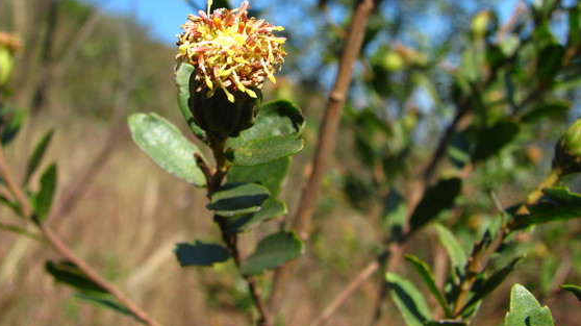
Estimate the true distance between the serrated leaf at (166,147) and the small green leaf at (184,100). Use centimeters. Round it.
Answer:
1 centimeter.
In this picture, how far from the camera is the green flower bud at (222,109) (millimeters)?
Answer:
129 millimeters.
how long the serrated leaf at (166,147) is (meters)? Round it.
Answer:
0.02 meters.
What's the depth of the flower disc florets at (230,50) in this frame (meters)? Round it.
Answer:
0.13 meters.
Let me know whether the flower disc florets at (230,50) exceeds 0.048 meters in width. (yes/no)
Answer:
No.
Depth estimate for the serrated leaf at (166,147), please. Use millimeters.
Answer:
144 millimeters.
